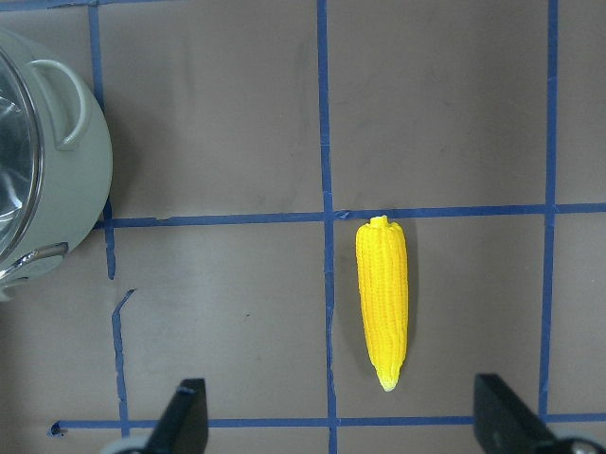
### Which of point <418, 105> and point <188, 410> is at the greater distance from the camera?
point <418, 105>

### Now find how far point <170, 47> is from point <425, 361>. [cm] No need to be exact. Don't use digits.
forty-three centimetres

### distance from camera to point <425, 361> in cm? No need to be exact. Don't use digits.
forty-eight centimetres

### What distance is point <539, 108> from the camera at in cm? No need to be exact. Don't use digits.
forty-four centimetres

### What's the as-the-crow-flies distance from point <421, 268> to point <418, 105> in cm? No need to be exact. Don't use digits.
seventeen centimetres

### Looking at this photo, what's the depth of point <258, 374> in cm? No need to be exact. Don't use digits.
forty-nine centimetres

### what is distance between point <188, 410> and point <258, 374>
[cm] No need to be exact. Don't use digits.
thirty-eight centimetres

